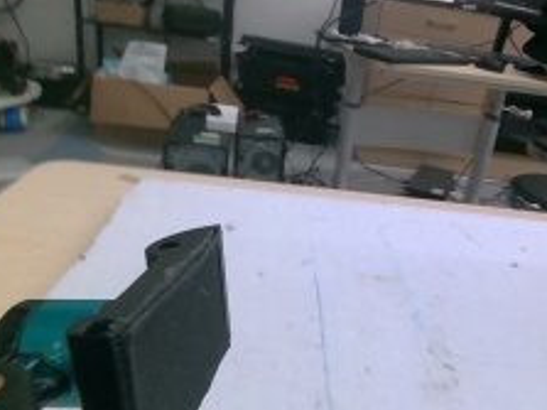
Prompt: How much further away from here is the point at (256, 45) than the point at (315, 236)?
Response: about 2.36 meters

Prompt: How far is the point at (145, 138) from where the picture was taken?
Response: about 2.55 meters

Prompt: Checking: how far is the point at (185, 77) from my camera right now?
Response: about 2.72 meters

Prompt: I want to know how far the point at (141, 101) is from the camera.
Response: about 2.45 meters

Prompt: Which has the lower depth value, the point at (545, 207) or the point at (430, 50)?
Response: the point at (545, 207)

